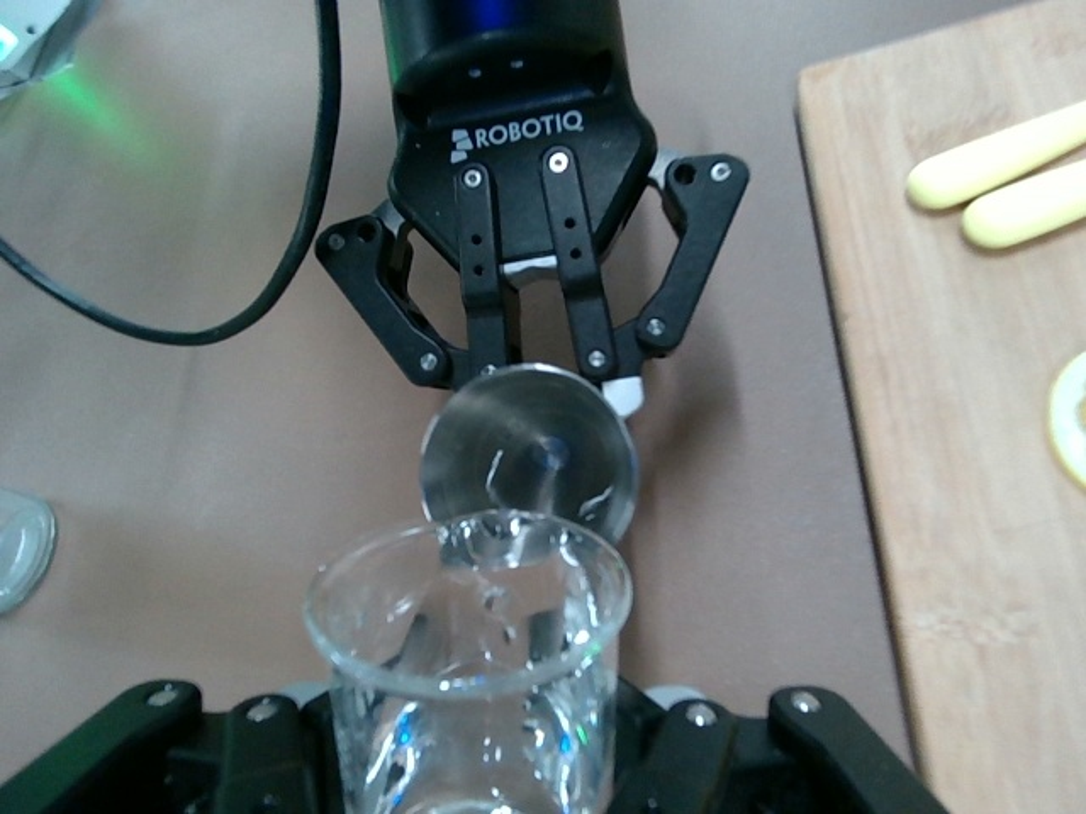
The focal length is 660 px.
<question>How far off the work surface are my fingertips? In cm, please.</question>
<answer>9.6</answer>
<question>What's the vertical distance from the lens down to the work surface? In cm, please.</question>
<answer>25.4</answer>
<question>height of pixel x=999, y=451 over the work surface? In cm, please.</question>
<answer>1.9</answer>
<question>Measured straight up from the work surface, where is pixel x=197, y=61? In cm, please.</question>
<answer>0.0</answer>
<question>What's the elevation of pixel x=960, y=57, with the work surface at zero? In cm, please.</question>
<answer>1.9</answer>
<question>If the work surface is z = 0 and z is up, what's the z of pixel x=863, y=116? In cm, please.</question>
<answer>1.9</answer>
